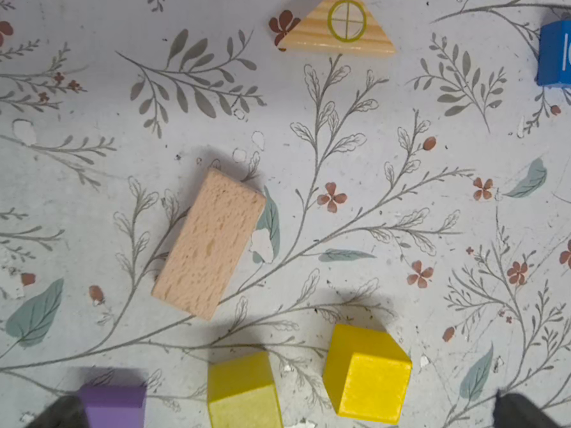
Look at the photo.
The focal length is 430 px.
From the camera's view, is it untrue that the triangle at 340,23 is not to the left of the tan block at 209,243?
Answer: No.
To find the triangle at 340,23 in the image after spotting the tan block at 209,243, should I look right or left?
Answer: Right.
